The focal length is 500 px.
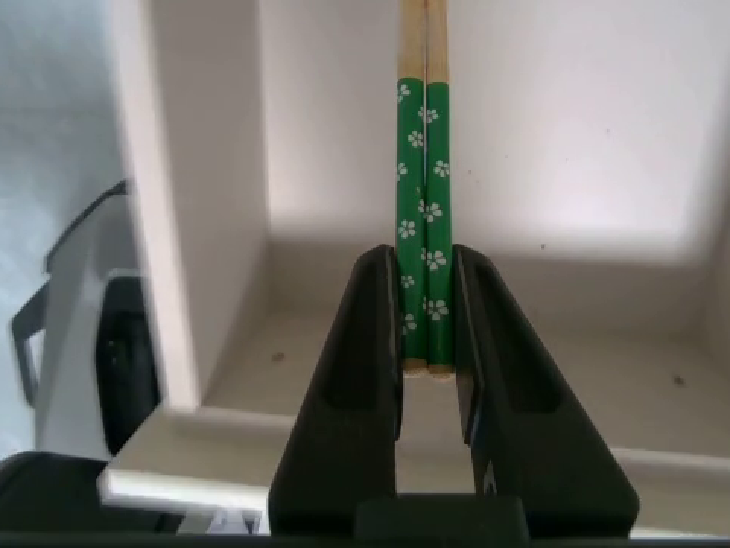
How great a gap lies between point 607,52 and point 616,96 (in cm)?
2.8

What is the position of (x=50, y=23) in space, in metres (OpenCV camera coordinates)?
(-0.433, -0.346, 0.705)

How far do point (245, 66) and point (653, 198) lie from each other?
280 millimetres

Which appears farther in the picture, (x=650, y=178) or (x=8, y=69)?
(x=8, y=69)

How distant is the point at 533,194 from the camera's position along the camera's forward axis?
0.34 metres

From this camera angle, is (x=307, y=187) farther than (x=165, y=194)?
Yes

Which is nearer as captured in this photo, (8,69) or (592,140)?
(592,140)

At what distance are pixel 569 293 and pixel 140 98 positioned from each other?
0.30 m

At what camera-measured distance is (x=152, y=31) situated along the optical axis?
20.9 centimetres

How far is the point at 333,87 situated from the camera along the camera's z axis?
12.78 inches

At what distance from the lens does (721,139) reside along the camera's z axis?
12.36 inches

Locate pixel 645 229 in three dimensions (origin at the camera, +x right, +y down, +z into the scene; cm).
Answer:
(19.7, -3.1, 34.2)

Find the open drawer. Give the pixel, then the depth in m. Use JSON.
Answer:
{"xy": [587, 168], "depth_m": 0.334}

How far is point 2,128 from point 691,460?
0.93m

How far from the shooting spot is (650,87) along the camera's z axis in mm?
307

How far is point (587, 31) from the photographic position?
30.1 cm

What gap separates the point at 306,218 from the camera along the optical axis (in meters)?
0.36

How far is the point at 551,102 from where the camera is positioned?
320mm
